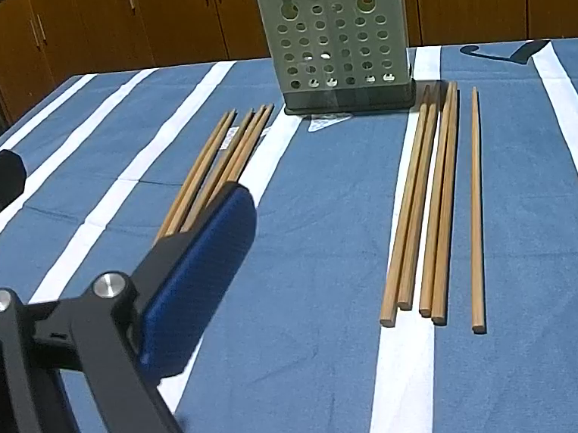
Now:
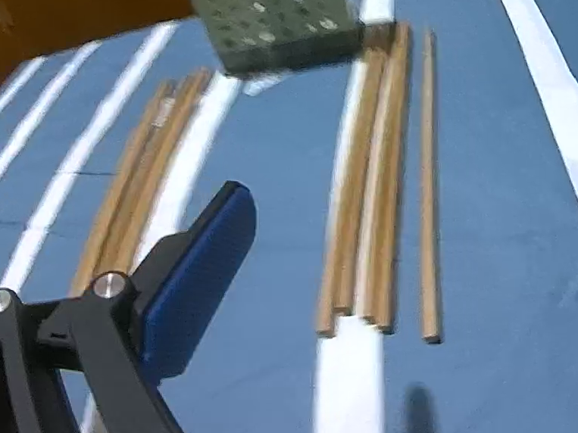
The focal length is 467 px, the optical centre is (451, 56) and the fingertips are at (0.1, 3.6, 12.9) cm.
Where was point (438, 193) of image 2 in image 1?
[483, 220]
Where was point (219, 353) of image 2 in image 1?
[293, 336]
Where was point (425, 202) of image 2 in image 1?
[473, 226]
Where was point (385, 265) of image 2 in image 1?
[439, 272]
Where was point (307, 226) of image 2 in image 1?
[371, 239]
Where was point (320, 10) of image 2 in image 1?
[382, 64]
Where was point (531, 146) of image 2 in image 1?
[560, 187]
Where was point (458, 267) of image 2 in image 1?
[498, 277]
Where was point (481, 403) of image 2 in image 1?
[516, 385]
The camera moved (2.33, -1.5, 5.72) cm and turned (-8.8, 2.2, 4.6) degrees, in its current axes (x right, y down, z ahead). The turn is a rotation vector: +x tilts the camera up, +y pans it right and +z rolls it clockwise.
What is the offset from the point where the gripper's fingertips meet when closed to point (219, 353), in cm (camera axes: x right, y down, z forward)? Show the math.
Match in image 1: (293, 336)
Lens distortion: too large to triangulate
Estimated depth ≈ 16.7 cm
Right of the camera ≈ -11.0 cm
Down from the camera ≈ 14.1 cm
Offset = (right, down, depth) − fingertips = (-11.0, 14.1, 16.7) − (0.1, 3.6, 12.9) = (-11.1, 10.5, 3.8) cm
Would the fingertips close on that exact spot? no
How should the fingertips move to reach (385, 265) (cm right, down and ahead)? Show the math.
Match in image 1: (439, 272)
Lens distortion: large, but it mostly cancels out here
Corrected for the turn = (439, 272) rotated by (8.8, -2.2, -4.6) degrees = (436, 191)
Parallax in y = 191 − 265 = -74 px
Pixels from centre = 191 − 56 = 135 px
Depth = (focal length × move down − pixels from centre × move ahead) / parallax = (467 × (-1.5) − 135 × 5.72) / (-74) = (-700.5 − 772.2) / (-74) = -1472.7 / (-74) = 19.9 cm
Right of the camera ≈ -3.0 cm
Down from the camera ≈ 9.7 cm
Offset = (right, down, depth) − fingertips = (-3.0, 9.7, 19.9) − (0.1, 3.6, 12.9) = (-3.1, 6.1, 7.0) cm
Would the fingertips close on that exact spot? no
